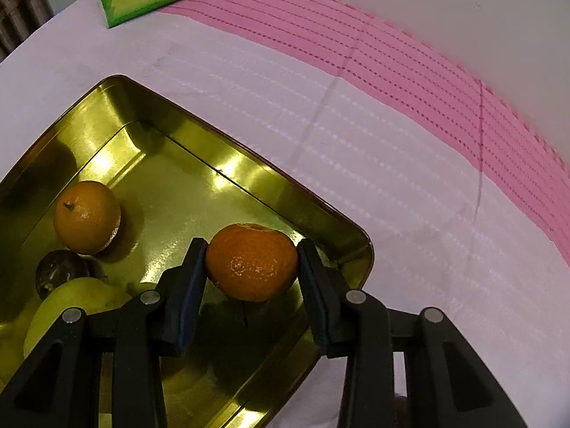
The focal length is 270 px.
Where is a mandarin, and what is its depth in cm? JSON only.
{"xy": [252, 262], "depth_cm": 9.8}
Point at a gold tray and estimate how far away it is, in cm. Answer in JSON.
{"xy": [148, 94], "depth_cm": 13.5}
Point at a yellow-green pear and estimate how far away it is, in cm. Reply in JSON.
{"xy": [78, 293], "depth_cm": 8.6}
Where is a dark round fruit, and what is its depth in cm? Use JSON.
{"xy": [62, 273], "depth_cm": 11.5}
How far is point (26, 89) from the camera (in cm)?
20.7
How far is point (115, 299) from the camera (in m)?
0.097
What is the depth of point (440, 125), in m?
0.194
